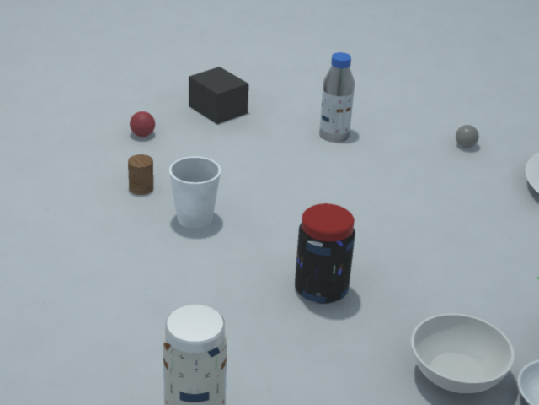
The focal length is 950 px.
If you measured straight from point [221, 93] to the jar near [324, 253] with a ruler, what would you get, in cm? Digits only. 48
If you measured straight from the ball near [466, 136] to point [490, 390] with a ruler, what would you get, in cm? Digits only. 53
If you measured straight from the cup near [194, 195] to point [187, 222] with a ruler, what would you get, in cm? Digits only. 5
